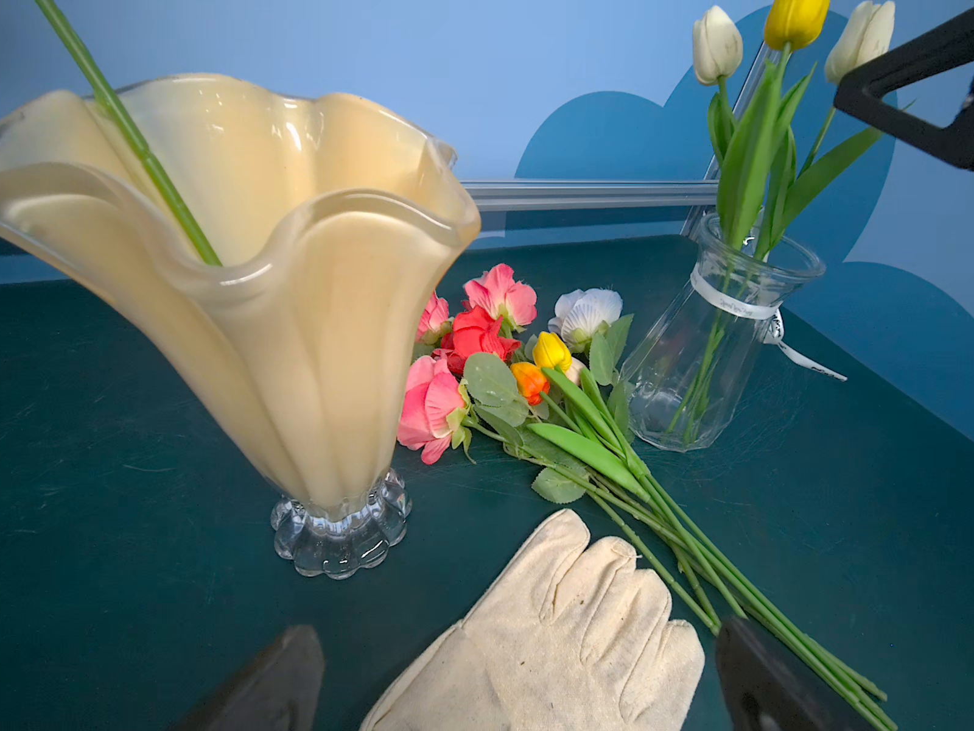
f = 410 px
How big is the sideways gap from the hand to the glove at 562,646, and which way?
In the left-right direction, the glove at 562,646 is displaced from the claw by 2.6cm to the right.

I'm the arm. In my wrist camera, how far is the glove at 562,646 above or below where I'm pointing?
For the arm to point straight at the glove at 562,646, its up/down shift in the gripper's own frame is 15.8cm down.

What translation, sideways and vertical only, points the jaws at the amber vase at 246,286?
To line the gripper up with the amber vase at 246,286, it should move 6.9cm to the left and 6.4cm up.

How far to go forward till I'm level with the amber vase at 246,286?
The gripper's remaining advance to be level with the amber vase at 246,286 is 4.1cm.

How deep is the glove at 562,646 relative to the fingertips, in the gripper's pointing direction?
The approach-axis offset between the TCP and the glove at 562,646 is 9.7cm.

